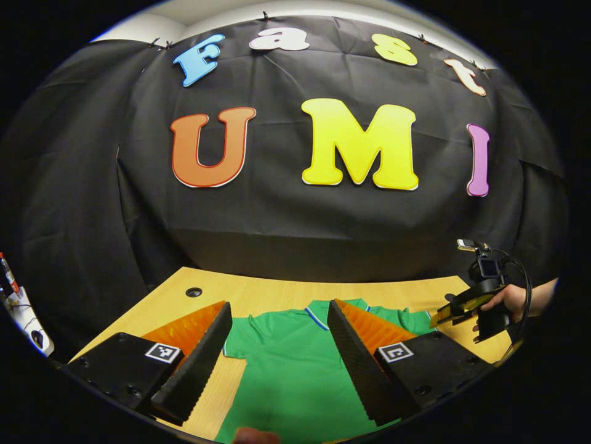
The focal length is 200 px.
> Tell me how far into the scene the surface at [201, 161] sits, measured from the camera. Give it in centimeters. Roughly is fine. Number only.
55
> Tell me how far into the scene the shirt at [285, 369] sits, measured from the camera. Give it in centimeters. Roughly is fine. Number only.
28
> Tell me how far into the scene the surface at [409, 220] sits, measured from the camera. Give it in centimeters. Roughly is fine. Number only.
55
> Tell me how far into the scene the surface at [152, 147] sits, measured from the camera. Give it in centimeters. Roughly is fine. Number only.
50
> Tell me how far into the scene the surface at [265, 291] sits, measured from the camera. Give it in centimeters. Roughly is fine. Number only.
56
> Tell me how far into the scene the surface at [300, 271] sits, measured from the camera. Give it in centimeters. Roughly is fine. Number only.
64
